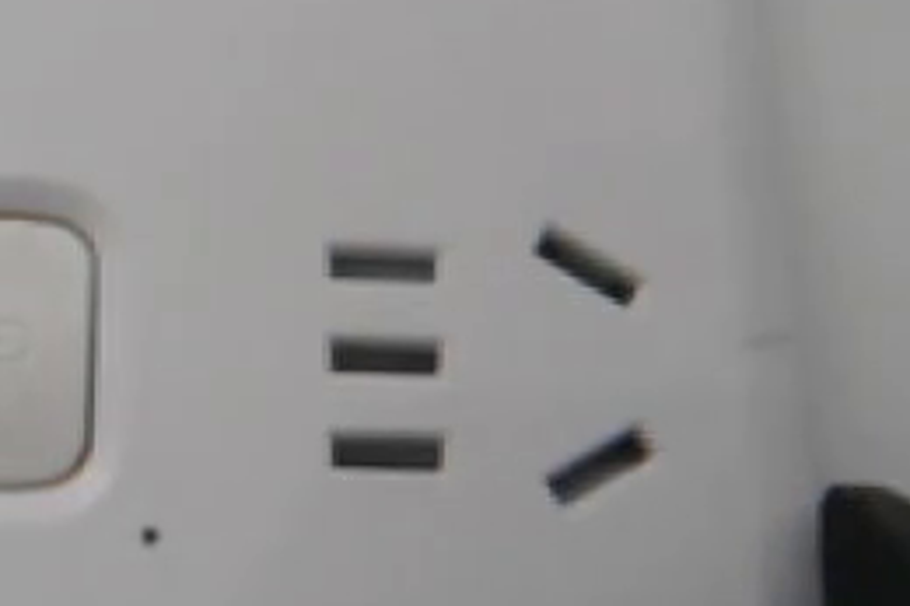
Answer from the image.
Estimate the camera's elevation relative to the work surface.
13.7 cm
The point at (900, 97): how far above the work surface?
0.0 cm
